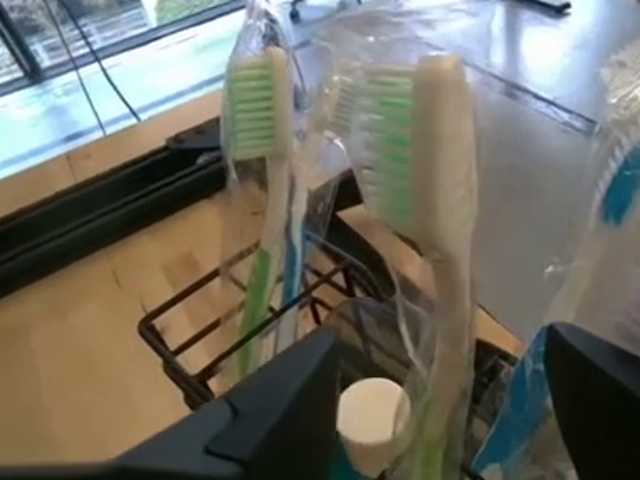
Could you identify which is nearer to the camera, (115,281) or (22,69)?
(115,281)

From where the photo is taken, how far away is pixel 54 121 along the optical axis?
2.806 metres

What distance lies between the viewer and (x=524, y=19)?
262.4 centimetres

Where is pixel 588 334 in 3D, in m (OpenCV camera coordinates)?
(0.048, 0.017, 0.091)

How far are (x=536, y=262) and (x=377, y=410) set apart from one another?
1418 millimetres

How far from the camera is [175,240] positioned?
1.391 feet

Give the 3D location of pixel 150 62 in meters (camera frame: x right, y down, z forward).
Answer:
(-0.911, -0.969, 3.149)

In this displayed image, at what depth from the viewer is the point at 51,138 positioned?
2667 millimetres

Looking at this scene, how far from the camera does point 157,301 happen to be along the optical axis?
14.89 inches

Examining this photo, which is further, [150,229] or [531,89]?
[531,89]

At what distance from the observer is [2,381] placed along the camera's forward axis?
35.7 centimetres

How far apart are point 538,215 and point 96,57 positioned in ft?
8.730

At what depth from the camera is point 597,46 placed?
2.255 metres

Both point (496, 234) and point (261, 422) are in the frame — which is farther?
point (496, 234)

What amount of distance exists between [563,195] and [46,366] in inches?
62.17

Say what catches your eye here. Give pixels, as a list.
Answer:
- wrapped toothbrush (430, 200)

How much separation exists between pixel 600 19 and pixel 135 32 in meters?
2.591

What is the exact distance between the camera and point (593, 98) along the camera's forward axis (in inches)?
77.61
